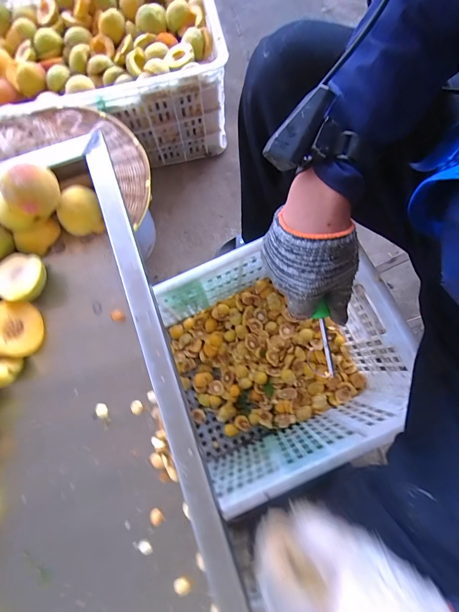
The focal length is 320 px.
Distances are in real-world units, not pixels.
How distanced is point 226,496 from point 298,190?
451 mm

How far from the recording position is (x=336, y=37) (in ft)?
1.172

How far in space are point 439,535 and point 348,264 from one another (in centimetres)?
26.3

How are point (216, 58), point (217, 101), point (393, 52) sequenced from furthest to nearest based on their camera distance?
point (217, 101) > point (216, 58) > point (393, 52)

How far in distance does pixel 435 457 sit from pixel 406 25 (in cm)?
41.8

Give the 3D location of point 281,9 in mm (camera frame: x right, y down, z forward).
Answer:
(171, -977, 1026)

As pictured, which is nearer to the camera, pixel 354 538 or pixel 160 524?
pixel 354 538

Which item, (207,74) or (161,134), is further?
(161,134)

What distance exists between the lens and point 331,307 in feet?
1.164

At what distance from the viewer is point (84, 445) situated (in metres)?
0.368

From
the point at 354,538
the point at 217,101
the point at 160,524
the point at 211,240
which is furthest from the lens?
the point at 211,240

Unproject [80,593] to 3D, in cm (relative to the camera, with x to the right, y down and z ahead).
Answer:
(-15.8, 30.1, 34.3)

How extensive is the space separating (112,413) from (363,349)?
1.631 ft

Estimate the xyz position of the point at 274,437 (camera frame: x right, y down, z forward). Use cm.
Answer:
(9.4, 27.7, 69.8)

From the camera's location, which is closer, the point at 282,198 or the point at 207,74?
the point at 282,198

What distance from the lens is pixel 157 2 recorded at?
0.676 metres

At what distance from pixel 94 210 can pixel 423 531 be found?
49.0 centimetres

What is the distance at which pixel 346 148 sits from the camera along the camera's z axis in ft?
0.943

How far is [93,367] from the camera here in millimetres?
380

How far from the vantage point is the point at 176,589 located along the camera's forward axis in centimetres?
34.3

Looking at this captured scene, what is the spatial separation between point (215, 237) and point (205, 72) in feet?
1.187

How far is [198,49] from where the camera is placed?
67.0cm

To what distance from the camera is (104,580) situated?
0.344 metres
